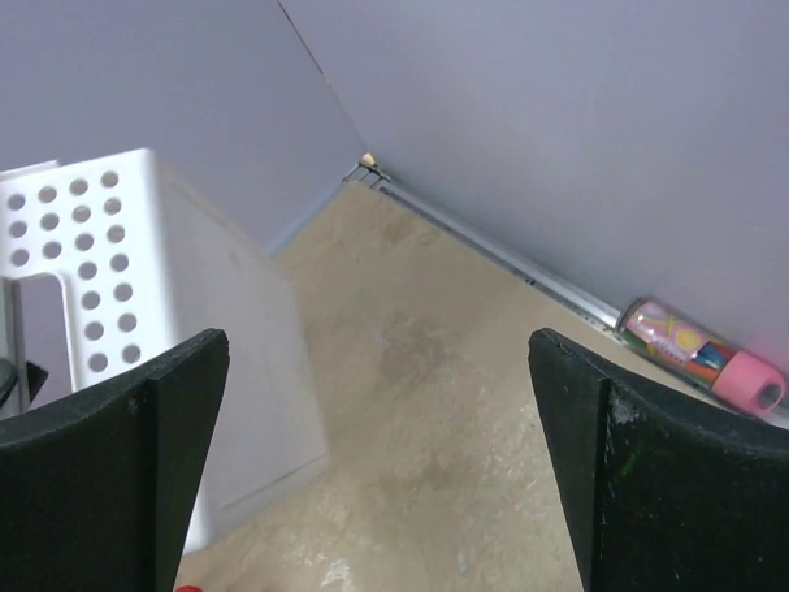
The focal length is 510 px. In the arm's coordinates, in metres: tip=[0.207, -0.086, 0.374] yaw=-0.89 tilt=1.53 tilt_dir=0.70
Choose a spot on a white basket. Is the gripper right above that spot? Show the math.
White basket: at (152, 269)
Where the gripper would land: (580, 543)
Offset right in the picture ≈ -0.111 m
Offset up in the picture ≈ 0.064 m
Picture right, in the arm's axes = (cos(yaw), sin(yaw)) = (cos(-0.89), sin(-0.89)) = (0.629, -0.777)
Picture up, in the arm's axes = (-sin(yaw), cos(yaw)) = (0.777, 0.629)
Move = offset right × picture right + offset up × picture up = -0.111 × (0.629, -0.777) + 0.064 × (0.777, 0.629) = (-0.020, 0.127) m
Goal = tip + move = (0.207, -0.086) + (-0.020, 0.127) = (0.187, 0.041) m
Distance to move = √((-0.020)² + 0.127²) = 0.129 m
Lined up (within 0.02 m)? 0.129 ≥ 0.02, so no
